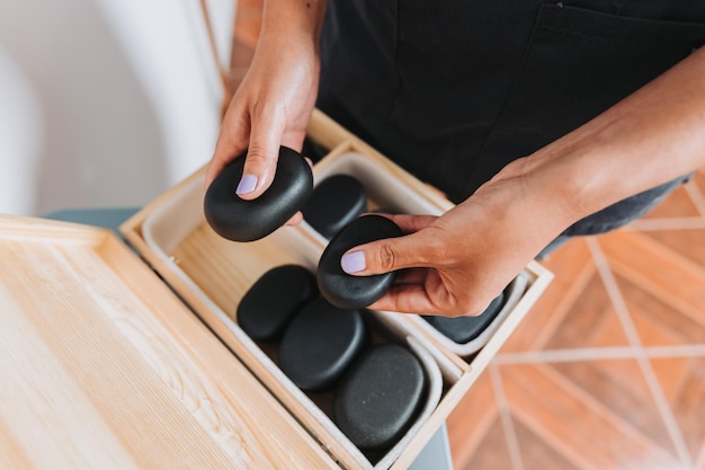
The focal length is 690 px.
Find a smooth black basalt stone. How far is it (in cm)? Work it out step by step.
Pixel: (262, 206)
Edges: (208, 222), (311, 174)
Size in pixels = sqrt((311 - 208)**2 + (222 - 174)**2) = 114 px
True size ~ 7.3 cm
Distance = focal length * true size / size in pixels = 690 * 7.3 / 114 = 44.2 cm
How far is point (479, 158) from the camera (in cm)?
52.7
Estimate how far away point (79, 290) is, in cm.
40.8
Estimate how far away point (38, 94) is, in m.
0.53
